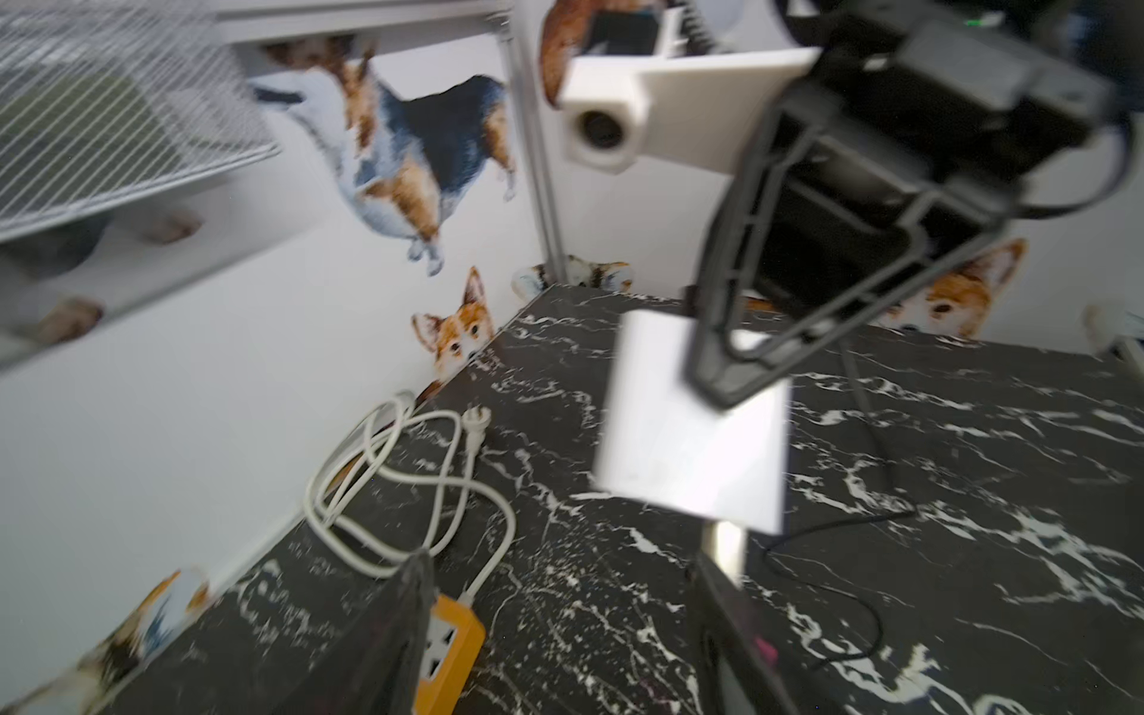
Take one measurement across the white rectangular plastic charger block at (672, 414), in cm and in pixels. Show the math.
Real size ≈ 4.8 cm
Edges: (605, 401), (787, 437)
Size in pixels = √((787 − 605)² + (437 − 401)²) = 186 px
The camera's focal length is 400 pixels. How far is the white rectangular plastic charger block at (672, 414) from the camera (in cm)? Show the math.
Distance from the camera = focal length × real size / size in pixels = 400 × 4.8 / 186 = 10.3 cm
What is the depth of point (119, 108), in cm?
23.1
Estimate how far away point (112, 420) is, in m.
0.334
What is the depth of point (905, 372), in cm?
44.1
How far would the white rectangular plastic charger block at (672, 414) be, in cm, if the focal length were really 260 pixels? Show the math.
Distance from the camera = focal length × real size / size in pixels = 260 × 4.8 / 186 = 6.7 cm
